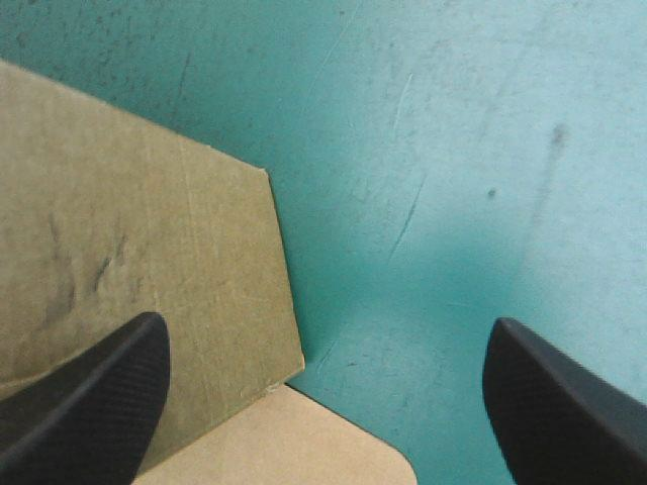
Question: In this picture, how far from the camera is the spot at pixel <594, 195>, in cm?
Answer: 21.9 centimeters

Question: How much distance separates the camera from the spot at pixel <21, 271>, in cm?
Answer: 11.0 centimeters

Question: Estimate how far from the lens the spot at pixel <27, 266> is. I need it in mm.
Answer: 111 millimeters

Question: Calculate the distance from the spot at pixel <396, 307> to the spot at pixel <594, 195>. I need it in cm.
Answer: 10.1 centimeters

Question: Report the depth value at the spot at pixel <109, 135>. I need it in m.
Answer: 0.144 meters

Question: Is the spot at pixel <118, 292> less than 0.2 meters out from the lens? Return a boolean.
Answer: True

